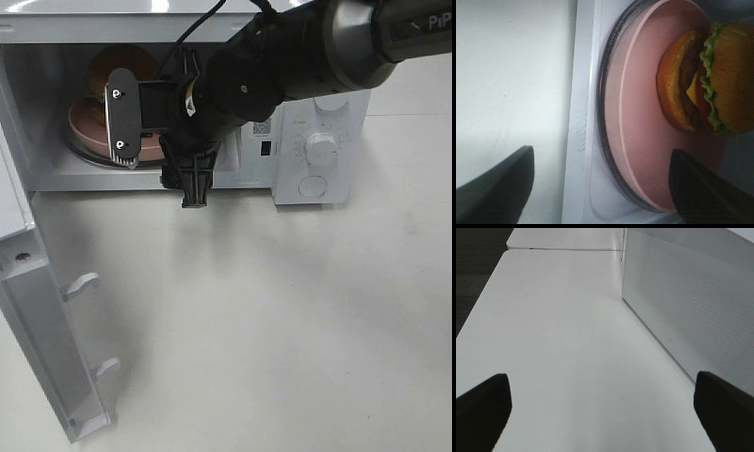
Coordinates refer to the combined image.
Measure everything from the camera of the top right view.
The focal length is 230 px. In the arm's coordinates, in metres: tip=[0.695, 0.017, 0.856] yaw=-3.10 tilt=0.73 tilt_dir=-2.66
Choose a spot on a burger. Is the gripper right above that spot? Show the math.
Burger: at (716, 77)
Where the gripper would land: (524, 131)
Error right in the image ~ 0.120 m
Error up in the image ~ 0.048 m
Image right, in the arm's axes = (cos(yaw), sin(yaw)) = (cos(-3.10), sin(-3.10)) = (-0.999, -0.042)
Image up, in the arm's axes = (-sin(yaw), cos(yaw)) = (0.042, -0.999)
Move = error right * image right + error up * image up = 0.120 * (-0.999, -0.042) + 0.048 * (0.042, -0.999) = (-0.118, -0.053) m
New position = tip + move = (0.695, 0.017) + (-0.118, -0.053) = (0.577, -0.036) m
Distance to move = sqrt((-0.118)**2 + (-0.053)**2) = 0.129 m
Lined up (within 0.02 m)? 0.129 >= 0.02, so no
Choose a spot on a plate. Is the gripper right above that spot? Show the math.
Plate: at (642, 121)
Where the gripper would land: (524, 131)
Error right in the image ~ 0.101 m
Error up in the image ~ 0.005 m
Image right, in the arm's axes = (cos(yaw), sin(yaw)) = (cos(-3.10), sin(-3.10)) = (-0.999, -0.042)
Image up, in the arm's axes = (-sin(yaw), cos(yaw)) = (0.042, -0.999)
Move = error right * image right + error up * image up = 0.101 * (-0.999, -0.042) + 0.005 * (0.042, -0.999) = (-0.101, -0.009) m
New position = tip + move = (0.695, 0.017) + (-0.101, -0.009) = (0.594, 0.008) m
Distance to move = sqrt((-0.101)**2 + (-0.009)**2) = 0.101 m
Lined up (within 0.02 m)? 0.101 >= 0.02, so no
